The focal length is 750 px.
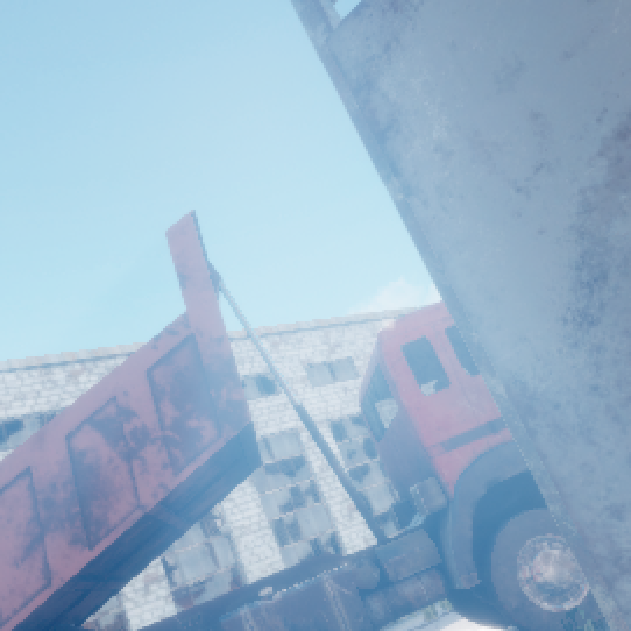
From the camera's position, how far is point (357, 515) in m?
29.4

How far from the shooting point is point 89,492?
7741 millimetres

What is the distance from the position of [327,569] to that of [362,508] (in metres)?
1.07

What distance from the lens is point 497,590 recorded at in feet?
25.3

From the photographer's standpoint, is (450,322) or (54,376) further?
(54,376)

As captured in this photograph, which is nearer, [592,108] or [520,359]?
[592,108]

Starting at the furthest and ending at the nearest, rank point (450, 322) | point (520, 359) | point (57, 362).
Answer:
point (57, 362)
point (450, 322)
point (520, 359)

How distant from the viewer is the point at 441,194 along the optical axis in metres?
1.08

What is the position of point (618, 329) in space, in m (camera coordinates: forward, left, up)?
(0.93, -0.36, -0.02)

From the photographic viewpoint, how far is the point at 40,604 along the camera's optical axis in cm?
732

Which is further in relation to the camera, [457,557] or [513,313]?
[457,557]

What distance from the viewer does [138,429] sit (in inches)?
313

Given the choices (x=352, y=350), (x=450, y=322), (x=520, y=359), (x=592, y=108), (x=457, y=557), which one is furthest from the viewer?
(x=352, y=350)

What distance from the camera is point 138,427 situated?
7.96 m

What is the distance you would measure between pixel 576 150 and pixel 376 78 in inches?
13.4

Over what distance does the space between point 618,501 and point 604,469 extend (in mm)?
41

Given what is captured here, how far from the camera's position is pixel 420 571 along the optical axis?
811cm

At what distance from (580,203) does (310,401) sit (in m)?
30.2

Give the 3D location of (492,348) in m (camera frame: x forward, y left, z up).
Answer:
(1.03, -0.24, -0.04)

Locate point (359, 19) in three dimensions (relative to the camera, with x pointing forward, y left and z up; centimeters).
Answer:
(117, -6, 46)

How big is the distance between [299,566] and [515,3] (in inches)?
316

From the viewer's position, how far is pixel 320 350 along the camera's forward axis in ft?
107

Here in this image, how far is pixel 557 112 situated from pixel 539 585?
7.60 meters
